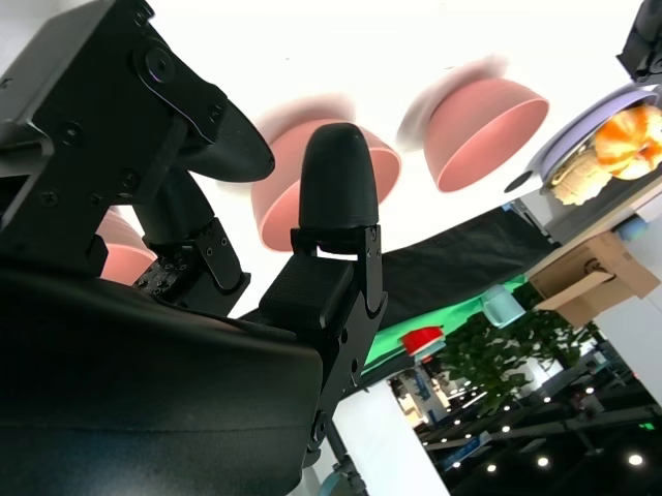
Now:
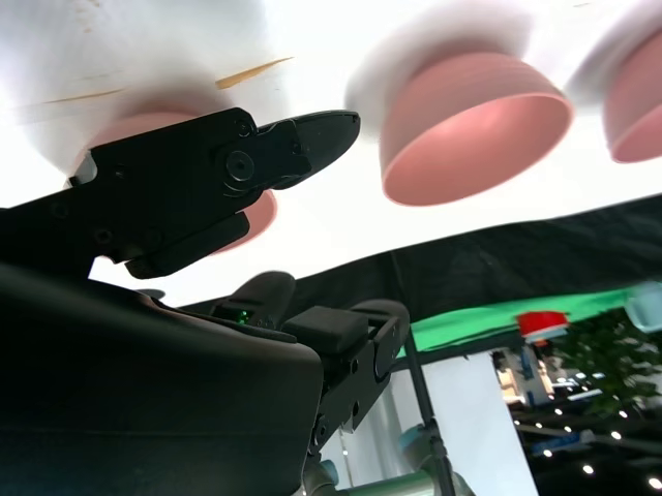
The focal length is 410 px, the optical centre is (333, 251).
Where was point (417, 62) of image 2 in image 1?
[273, 130]
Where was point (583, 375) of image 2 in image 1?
[469, 382]
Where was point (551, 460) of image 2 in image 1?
[461, 470]
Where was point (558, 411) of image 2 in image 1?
[456, 422]
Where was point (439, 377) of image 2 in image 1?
[345, 415]
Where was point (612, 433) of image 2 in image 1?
[503, 428]
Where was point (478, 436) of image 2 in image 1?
[393, 465]
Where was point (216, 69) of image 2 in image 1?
hidden
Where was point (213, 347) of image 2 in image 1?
on the gripper
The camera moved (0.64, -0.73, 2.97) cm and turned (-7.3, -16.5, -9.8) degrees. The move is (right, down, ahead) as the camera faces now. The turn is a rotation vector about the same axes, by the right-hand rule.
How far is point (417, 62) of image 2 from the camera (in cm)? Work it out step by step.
Same point in image 1: (273, 130)
Lens distortion: small
Corrected for the turn = (273, 130) rotated by (7.3, 16.5, 9.8) degrees = (419, 71)
Parallax in y = 71 − 62 = 9 px, too small to triangulate
Depth by eye ≈ 24.9 cm
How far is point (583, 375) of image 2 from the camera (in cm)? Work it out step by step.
Same point in image 1: (469, 382)
Lens distortion: small
Corrected for the turn = (469, 382) rotated by (7.3, 16.5, 9.8) degrees = (585, 374)
Parallax in x = 585 − 583 = 2 px, too small to triangulate
Depth by eye ≈ 316.5 cm
